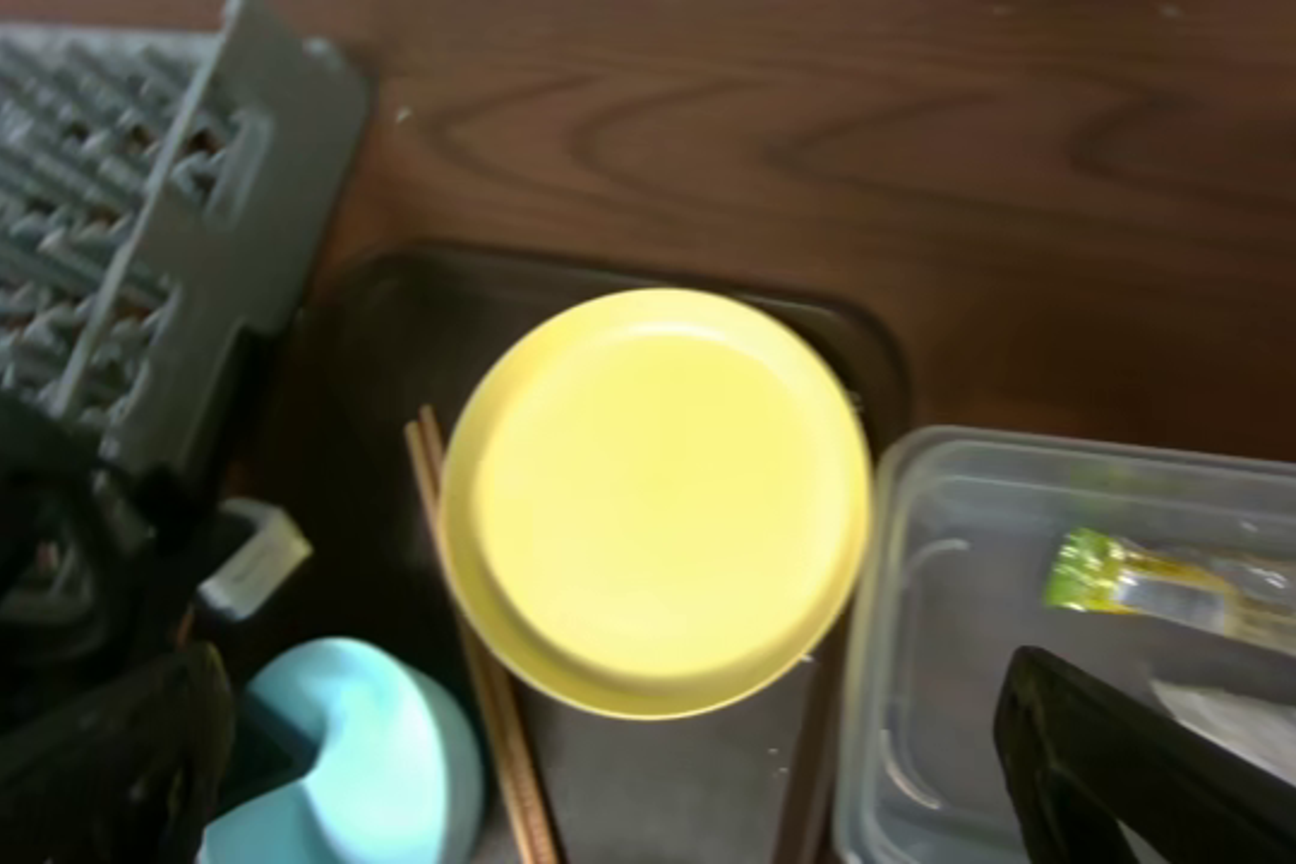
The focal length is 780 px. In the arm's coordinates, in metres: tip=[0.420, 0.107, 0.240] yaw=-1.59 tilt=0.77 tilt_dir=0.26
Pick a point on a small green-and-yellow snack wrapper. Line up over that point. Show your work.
Small green-and-yellow snack wrapper: pixel (1182, 584)
Spot straight below the gripper: (753, 690)
Offset right in the picture: about 0.145 m
Offset up in the picture: about 0.036 m
Picture right, in the arm's axes = (cos(yaw), sin(yaw)) = (cos(-1.59), sin(-1.59)) = (-0.019, -1.000)
Picture up, in the arm's axes = (-sin(yaw), cos(yaw)) = (1.000, -0.019)
Move = offset right * picture right + offset up * picture up = 0.145 * (-0.019, -1.000) + 0.036 * (1.000, -0.019) = (0.033, -0.146) m
Goal = tip + move = (0.420, 0.107) + (0.033, -0.146) = (0.453, -0.039) m
Length of the move = sqrt(0.033^2 + (-0.146)^2) = 0.150 m
Already lined up (within 0.02 m)? 0.150 >= 0.02, so no
